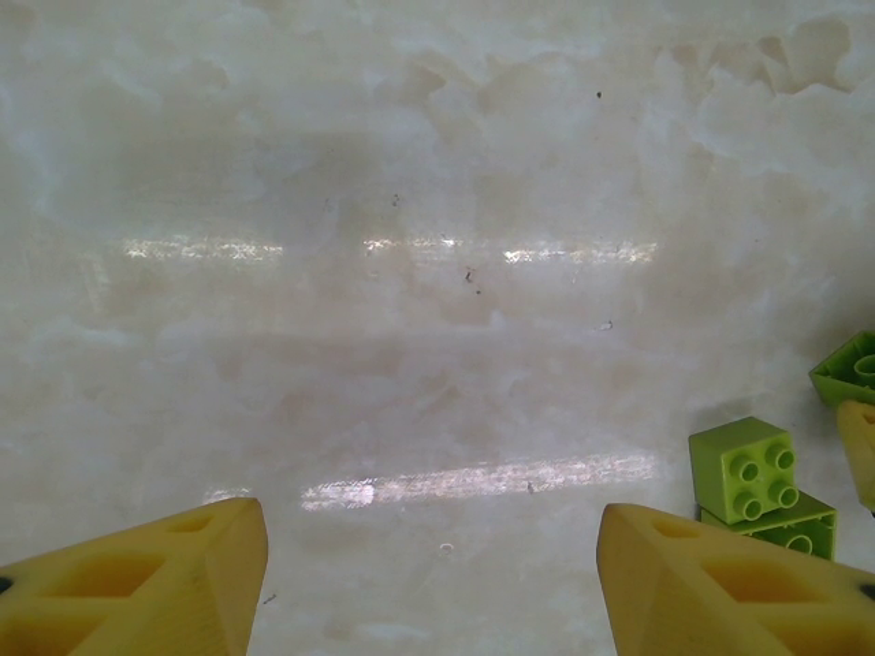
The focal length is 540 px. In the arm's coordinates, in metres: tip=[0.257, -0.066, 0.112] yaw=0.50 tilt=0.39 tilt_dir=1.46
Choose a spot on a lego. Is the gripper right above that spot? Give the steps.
Lego: at (743, 458)
Spot straight below the gripper: (367, 389)
Error right in the image ≈ 0.142 m
Error up in the image ≈ -0.030 m
Image right, in the arm's axes = (cos(yaw), sin(yaw)) = (cos(0.50), sin(0.50)) = (0.878, 0.479)
Image up, in the arm's axes = (-sin(yaw), cos(yaw)) = (-0.479, 0.878)
Move = error right * image right + error up * image up = 0.142 * (0.878, 0.479) + (-0.030) * (-0.479, 0.878) = (0.139, 0.042) m
New position = tip + move = (0.257, -0.066) + (0.139, 0.042) = (0.396, -0.024) m
Length of the move = sqrt(0.139^2 + 0.042^2) = 0.145 m
Lined up (within 0.02 m)? 0.145 >= 0.02, so no
